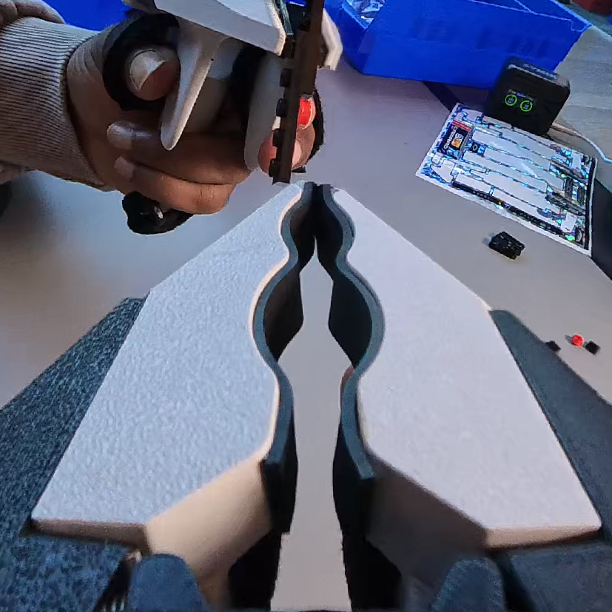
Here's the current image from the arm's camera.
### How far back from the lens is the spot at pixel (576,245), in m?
0.497 m

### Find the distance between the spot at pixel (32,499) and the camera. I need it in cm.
7.0 cm

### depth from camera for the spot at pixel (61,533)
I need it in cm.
6.7 cm

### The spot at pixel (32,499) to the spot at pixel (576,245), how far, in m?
0.507 m

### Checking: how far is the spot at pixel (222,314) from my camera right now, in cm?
9.4 cm

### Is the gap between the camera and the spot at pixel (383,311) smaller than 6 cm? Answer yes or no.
no

